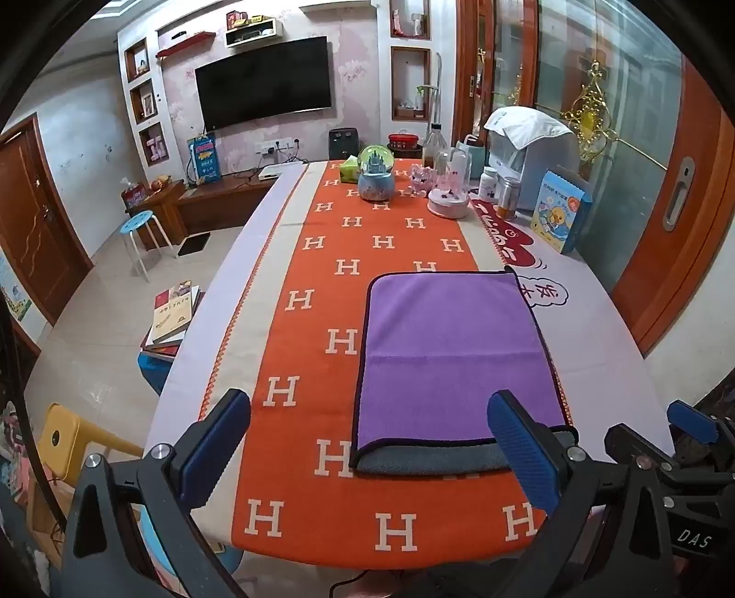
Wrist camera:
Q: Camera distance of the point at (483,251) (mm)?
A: The point at (483,251) sits about 569 mm away.
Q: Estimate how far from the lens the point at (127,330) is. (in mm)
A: I'd say 1412 mm.
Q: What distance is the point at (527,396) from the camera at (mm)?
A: Estimated at 336 mm.
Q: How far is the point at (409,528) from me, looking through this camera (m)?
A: The point at (409,528) sits about 0.241 m away.
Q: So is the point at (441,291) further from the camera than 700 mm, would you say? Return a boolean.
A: False
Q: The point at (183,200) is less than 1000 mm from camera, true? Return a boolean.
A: False
